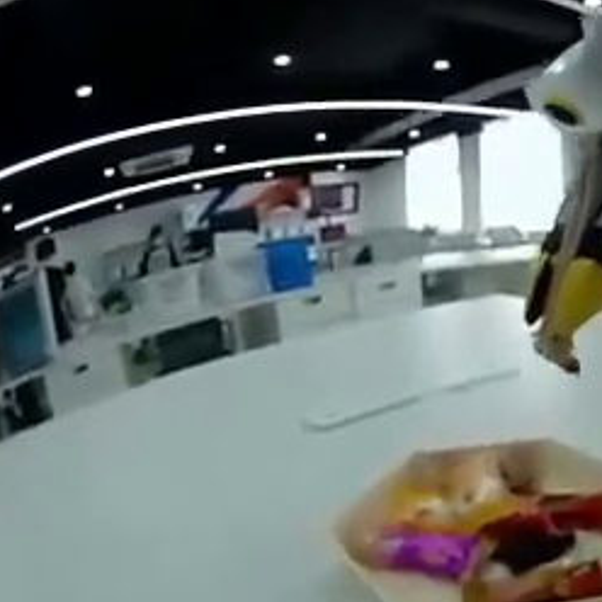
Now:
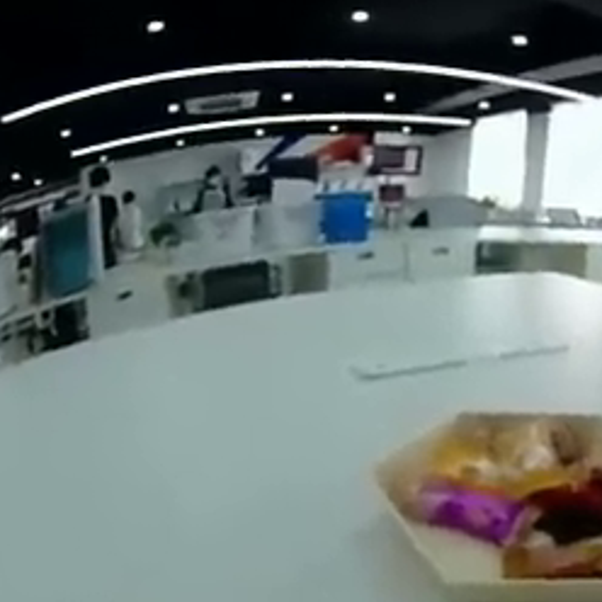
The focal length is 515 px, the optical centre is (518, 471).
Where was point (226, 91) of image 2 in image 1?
[160, 149]
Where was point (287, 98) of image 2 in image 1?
[220, 149]
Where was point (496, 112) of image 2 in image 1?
[427, 139]
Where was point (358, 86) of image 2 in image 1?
[288, 129]
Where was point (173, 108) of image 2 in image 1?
[109, 171]
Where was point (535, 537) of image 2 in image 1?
[492, 569]
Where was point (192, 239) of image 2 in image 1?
[142, 302]
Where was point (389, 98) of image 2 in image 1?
[320, 138]
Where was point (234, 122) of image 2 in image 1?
[170, 180]
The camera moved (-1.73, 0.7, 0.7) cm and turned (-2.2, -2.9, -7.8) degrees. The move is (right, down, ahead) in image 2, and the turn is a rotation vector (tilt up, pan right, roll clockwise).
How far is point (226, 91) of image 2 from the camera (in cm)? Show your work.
Same point in image 1: (160, 149)
Lens distortion: too large to triangulate
Depth ~ 393.7 cm
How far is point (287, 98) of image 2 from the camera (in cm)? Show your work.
Same point in image 1: (220, 149)
Lens distortion: too large to triangulate
Depth ~ 461.9 cm
